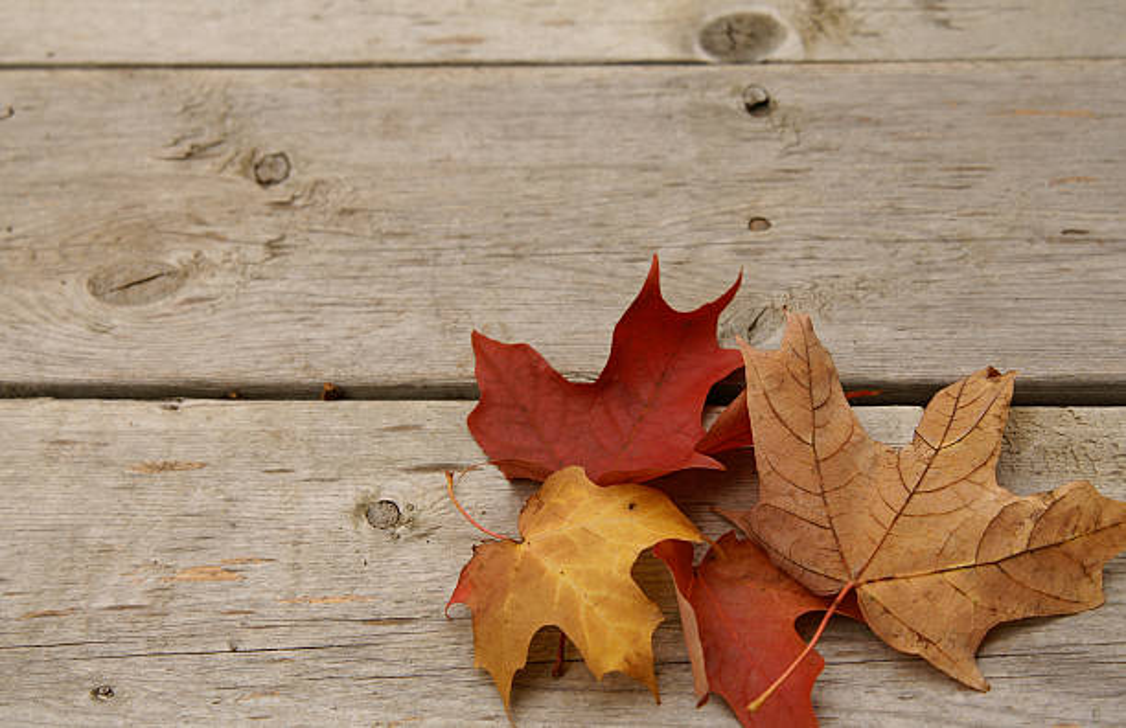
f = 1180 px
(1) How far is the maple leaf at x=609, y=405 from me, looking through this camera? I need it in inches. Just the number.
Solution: 14.3
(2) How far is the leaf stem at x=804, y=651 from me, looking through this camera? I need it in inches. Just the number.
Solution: 12.7
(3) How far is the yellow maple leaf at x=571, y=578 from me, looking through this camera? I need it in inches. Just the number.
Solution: 12.9
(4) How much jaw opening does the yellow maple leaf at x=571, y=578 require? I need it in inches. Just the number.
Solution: 2.8
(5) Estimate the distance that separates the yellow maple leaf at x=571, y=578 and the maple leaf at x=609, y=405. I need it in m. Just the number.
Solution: 0.060
